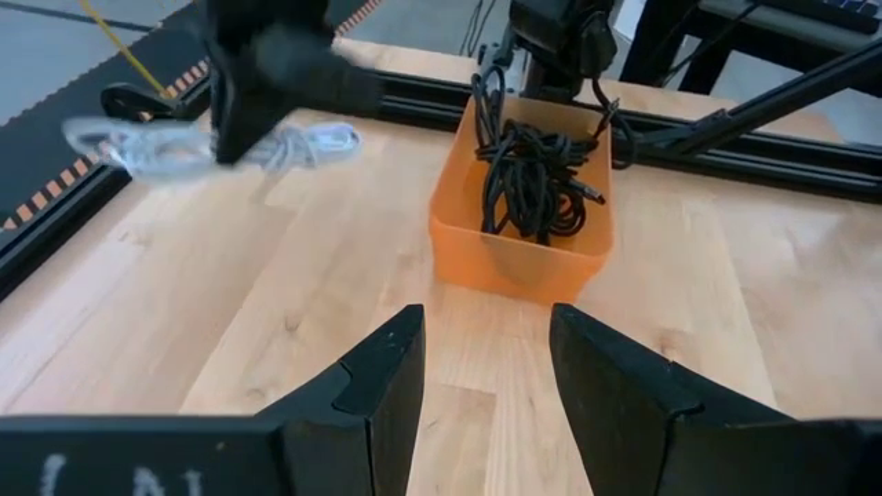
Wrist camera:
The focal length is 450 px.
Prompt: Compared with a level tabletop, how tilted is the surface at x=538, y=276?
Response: 84°

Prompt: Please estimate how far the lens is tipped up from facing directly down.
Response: 41°

